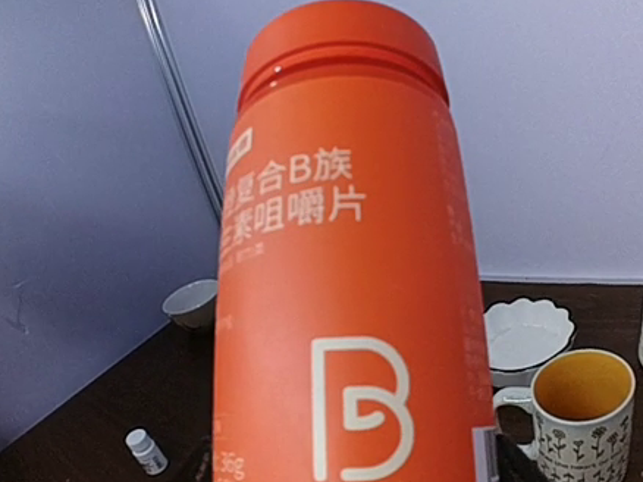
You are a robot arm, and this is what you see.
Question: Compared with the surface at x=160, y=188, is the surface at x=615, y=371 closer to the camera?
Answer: yes

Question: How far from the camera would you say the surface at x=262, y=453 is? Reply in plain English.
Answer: About 69 mm from the camera.

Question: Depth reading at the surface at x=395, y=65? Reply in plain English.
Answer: Approximately 95 mm.

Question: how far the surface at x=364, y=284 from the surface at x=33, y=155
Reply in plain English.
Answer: approx 915 mm

